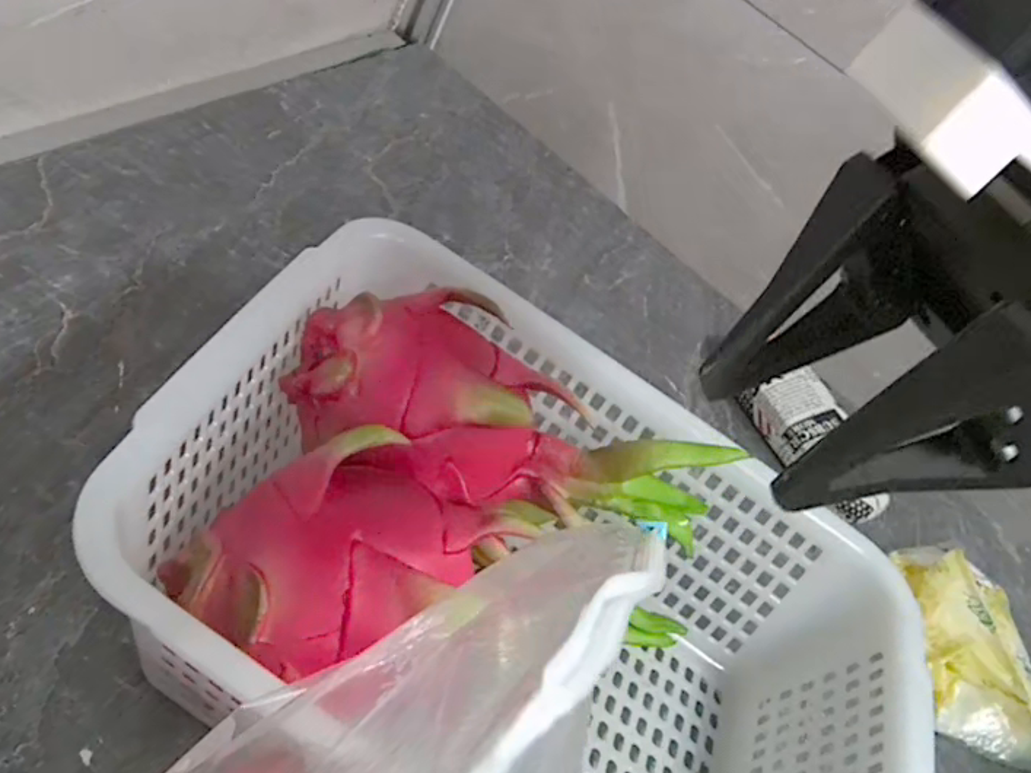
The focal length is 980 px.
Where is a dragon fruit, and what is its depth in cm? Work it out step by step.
Pixel: (400, 366)
Opposite edges: (421, 293), (433, 433)
Span in pixels = √((433 − 421)² + (433 − 293)²) = 141 px
Physical span ≈ 6.8 cm
Depth = focal length × physical span ÷ span in pixels = 980 × 6.8 ÷ 141 = 47.3 cm
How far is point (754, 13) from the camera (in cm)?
82.6
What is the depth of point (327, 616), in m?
0.36
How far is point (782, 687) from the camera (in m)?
0.53
